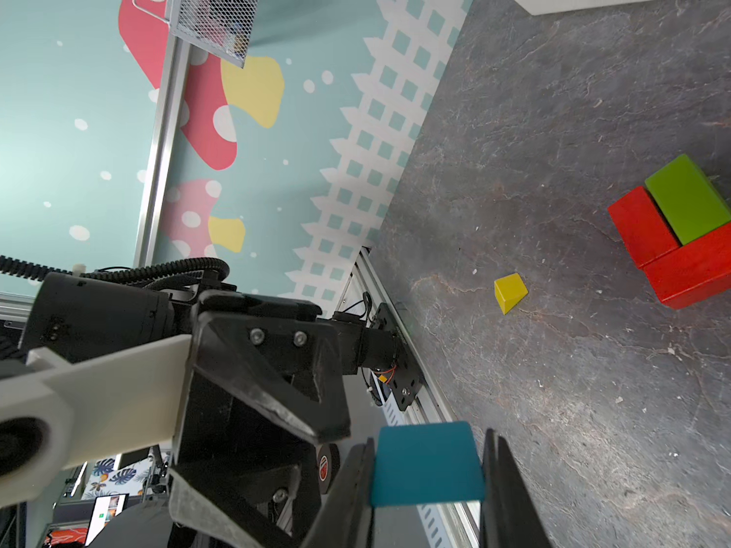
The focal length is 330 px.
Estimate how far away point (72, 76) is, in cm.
49.9
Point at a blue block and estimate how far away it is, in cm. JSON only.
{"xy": [428, 469], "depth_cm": 8.8}
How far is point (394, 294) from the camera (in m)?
0.637
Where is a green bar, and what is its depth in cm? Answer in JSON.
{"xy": [696, 211], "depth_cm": 23.2}
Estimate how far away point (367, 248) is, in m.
0.823
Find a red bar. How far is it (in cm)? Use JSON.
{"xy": [722, 260], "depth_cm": 21.4}
